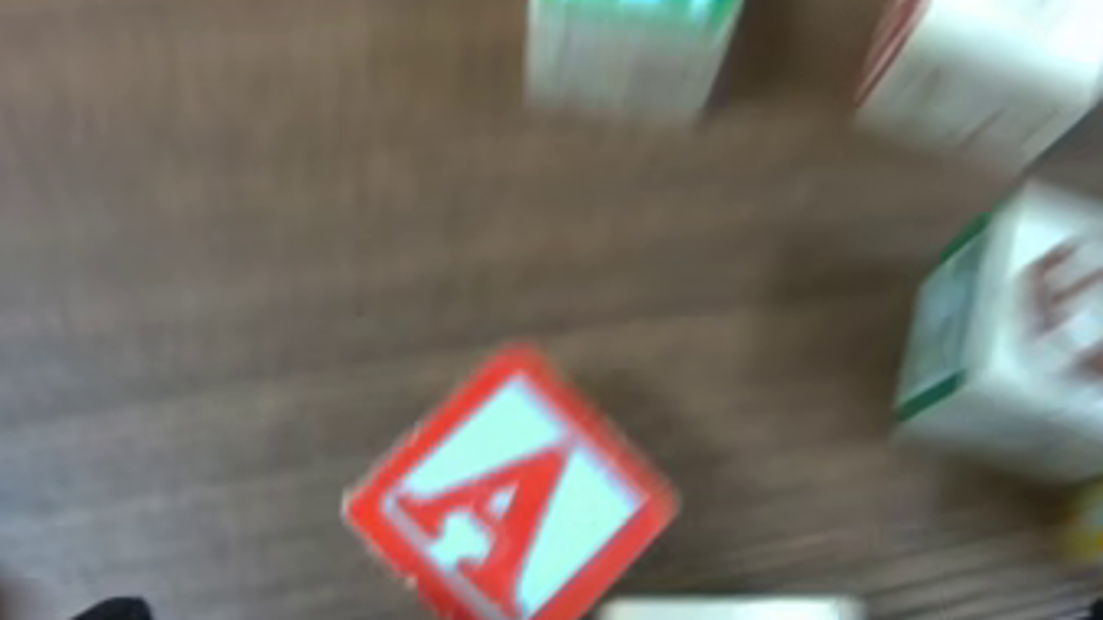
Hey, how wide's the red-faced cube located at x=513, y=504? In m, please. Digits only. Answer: 0.030
